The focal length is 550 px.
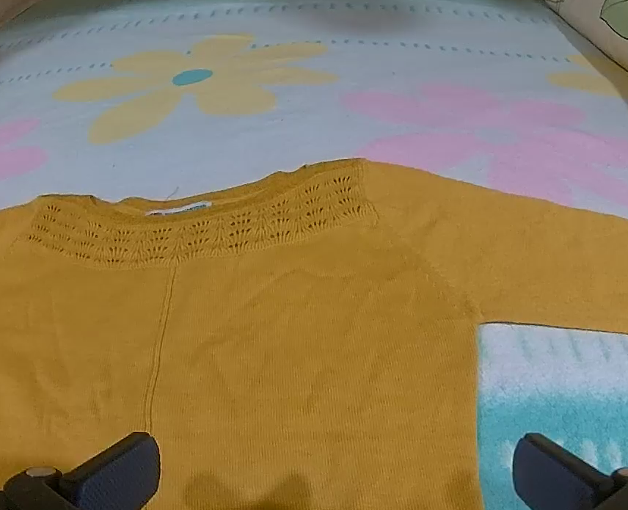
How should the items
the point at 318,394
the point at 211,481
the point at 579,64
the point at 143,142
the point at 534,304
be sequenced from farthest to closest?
1. the point at 579,64
2. the point at 143,142
3. the point at 534,304
4. the point at 318,394
5. the point at 211,481

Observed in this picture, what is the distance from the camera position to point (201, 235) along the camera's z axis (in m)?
0.400

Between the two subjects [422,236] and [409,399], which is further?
[422,236]

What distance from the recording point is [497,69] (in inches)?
23.75

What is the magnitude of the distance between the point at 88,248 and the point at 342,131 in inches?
9.90

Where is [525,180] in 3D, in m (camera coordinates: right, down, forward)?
(0.179, -0.067, 0.444)

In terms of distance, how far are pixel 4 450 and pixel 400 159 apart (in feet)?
1.248

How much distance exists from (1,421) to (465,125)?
1.526ft

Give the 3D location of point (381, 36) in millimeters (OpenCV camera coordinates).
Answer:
(84, -287, 676)

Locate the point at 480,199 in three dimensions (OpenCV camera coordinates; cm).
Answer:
(13.0, -4.6, 41.6)

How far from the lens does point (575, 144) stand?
486mm

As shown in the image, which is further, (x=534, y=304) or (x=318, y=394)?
(x=534, y=304)

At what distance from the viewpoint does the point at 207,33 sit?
713 millimetres

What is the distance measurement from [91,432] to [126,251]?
0.152 metres

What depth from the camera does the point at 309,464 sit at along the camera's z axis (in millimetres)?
271

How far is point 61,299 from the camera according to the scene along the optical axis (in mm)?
367

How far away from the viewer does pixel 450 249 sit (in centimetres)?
37.8

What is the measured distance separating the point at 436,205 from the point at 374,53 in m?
0.307

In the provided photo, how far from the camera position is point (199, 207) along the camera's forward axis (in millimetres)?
432

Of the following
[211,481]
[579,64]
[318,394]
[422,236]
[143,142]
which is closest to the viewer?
[211,481]

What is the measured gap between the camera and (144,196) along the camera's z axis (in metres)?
0.456

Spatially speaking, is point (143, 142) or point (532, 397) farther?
point (143, 142)

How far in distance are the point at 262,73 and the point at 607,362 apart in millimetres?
476
